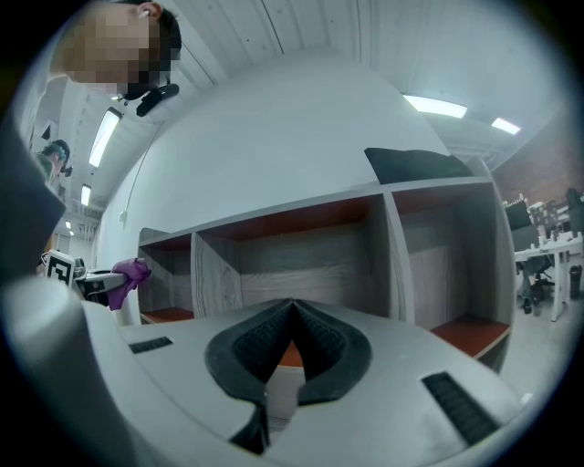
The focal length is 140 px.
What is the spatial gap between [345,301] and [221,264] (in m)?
0.265

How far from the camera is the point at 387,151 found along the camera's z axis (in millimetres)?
210

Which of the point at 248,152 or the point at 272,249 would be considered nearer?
the point at 272,249

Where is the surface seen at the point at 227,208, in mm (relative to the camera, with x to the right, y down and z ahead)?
(-189, -68, 378)

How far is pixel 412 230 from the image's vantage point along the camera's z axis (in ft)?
0.756

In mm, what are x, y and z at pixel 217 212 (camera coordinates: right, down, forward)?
(-226, -57, 386)

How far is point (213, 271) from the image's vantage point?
0.780 feet

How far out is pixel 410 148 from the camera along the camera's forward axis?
0.272 metres

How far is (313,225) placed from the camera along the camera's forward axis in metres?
0.266

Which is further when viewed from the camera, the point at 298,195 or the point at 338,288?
the point at 298,195

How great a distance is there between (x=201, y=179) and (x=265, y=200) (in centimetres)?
31.7

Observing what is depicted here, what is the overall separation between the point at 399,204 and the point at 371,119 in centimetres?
33.5

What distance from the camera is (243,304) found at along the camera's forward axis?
30.3 cm

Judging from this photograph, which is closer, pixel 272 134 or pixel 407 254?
pixel 407 254

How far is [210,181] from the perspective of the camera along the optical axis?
431 mm

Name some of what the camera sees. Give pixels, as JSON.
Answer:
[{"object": "cloth", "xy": [132, 271]}]

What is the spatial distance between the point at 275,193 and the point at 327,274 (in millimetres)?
230

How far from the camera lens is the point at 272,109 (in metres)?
0.437
